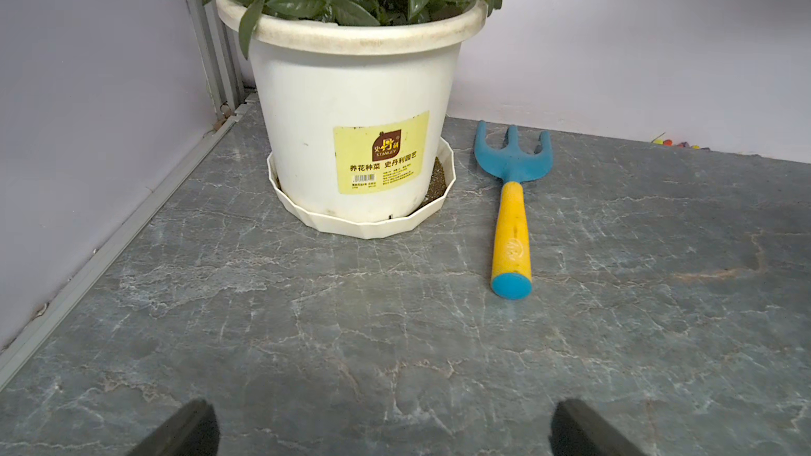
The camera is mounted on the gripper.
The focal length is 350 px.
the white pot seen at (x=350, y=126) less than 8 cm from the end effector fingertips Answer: no
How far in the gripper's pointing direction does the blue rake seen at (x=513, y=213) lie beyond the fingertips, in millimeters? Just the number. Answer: 182
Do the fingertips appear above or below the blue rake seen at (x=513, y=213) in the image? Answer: below
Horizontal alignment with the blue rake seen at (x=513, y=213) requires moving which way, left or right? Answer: right
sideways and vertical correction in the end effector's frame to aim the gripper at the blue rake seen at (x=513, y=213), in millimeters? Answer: right by 106 / down by 32
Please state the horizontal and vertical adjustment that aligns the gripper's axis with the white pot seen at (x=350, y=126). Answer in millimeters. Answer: left by 16 / up by 38
